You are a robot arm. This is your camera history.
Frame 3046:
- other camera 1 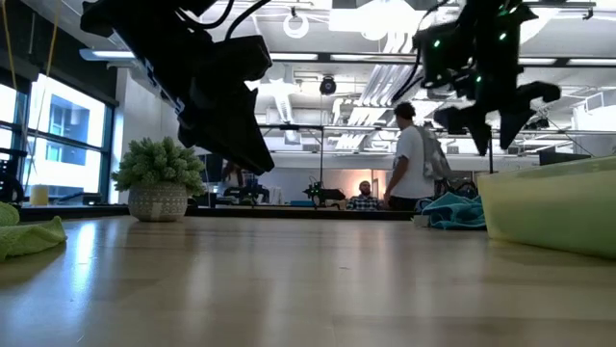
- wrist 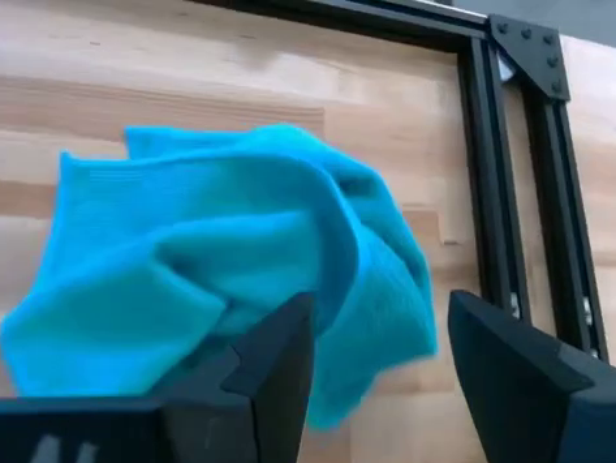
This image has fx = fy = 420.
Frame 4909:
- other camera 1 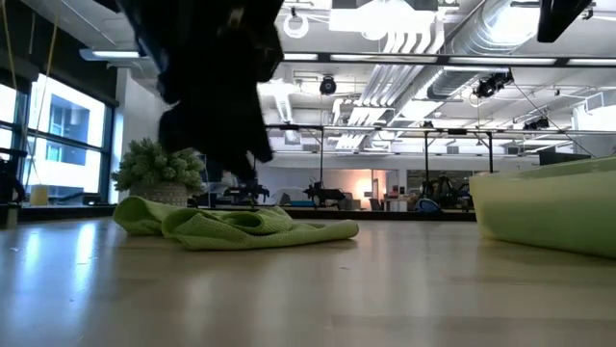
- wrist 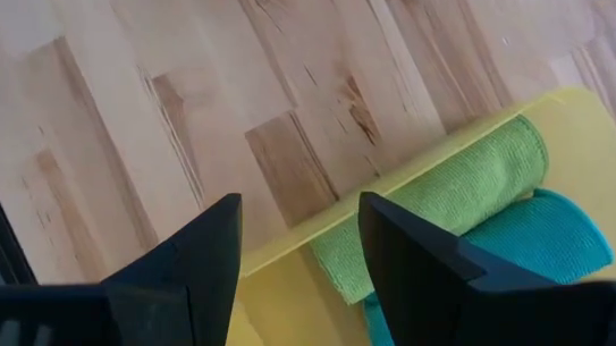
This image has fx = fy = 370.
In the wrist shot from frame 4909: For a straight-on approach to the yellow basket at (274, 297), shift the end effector 0 cm to the left and 14 cm down.
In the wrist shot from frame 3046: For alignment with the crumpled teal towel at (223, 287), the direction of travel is left.
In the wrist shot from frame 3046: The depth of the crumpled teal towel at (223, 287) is 19 cm.
